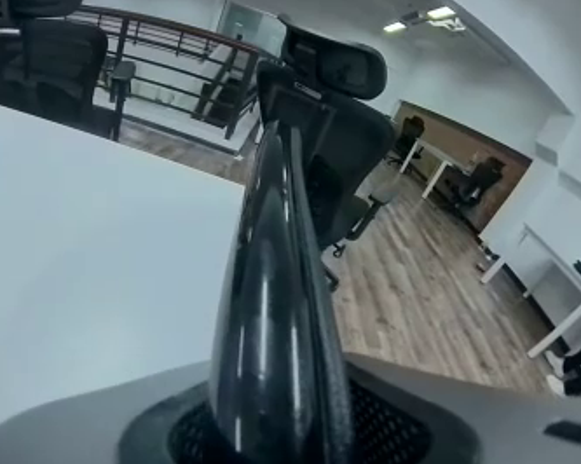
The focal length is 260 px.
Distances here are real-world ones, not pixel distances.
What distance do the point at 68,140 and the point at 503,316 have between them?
308.3 centimetres

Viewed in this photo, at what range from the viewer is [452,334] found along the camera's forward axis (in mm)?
1582

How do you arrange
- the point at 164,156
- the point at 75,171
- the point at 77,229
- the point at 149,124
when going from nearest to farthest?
1. the point at 77,229
2. the point at 75,171
3. the point at 164,156
4. the point at 149,124

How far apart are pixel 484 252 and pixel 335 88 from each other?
148.17 inches

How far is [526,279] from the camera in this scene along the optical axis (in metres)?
2.699

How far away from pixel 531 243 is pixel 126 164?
4147 mm

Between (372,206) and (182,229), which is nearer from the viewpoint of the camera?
(182,229)

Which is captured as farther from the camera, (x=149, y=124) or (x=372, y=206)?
(x=149, y=124)

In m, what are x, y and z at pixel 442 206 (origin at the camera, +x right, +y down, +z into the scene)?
(2.598, -0.420, 4.138)

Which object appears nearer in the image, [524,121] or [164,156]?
[164,156]

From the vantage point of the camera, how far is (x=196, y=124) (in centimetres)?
264.2

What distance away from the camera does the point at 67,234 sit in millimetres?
232

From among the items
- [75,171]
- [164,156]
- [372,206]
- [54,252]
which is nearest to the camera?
[54,252]

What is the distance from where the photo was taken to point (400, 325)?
4.859ft

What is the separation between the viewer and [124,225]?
0.278 meters

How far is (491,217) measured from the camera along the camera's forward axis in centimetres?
344.3

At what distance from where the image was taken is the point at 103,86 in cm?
231.3

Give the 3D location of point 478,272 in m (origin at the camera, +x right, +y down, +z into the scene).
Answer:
(2.127, 0.479, 2.605)

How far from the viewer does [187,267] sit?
27.1 centimetres

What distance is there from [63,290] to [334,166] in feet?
2.632

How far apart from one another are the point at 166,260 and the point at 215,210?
123 mm

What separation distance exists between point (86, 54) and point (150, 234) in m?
0.702

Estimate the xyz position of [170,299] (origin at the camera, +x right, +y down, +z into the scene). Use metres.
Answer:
(-0.113, 0.064, 0.233)
